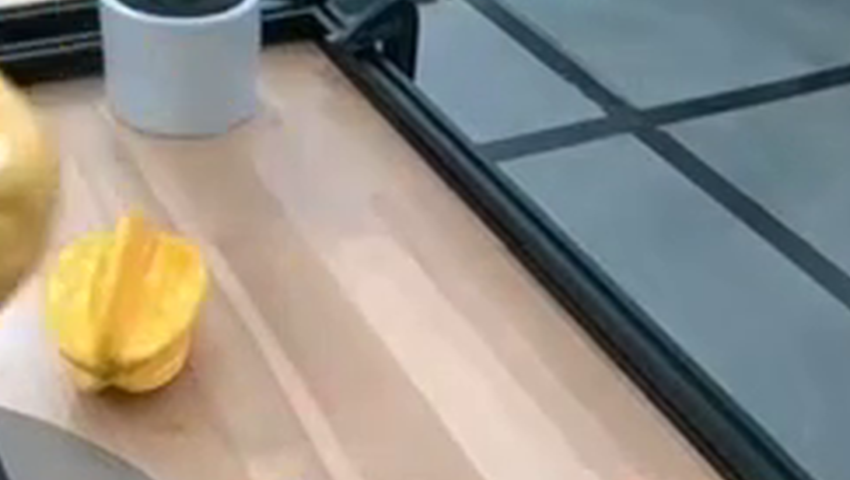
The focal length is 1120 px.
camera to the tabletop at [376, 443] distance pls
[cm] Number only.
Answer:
50.3
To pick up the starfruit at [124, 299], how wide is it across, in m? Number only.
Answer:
0.077
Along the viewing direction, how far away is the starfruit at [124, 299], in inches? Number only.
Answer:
19.4
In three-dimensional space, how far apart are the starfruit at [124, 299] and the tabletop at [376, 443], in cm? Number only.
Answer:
12.8
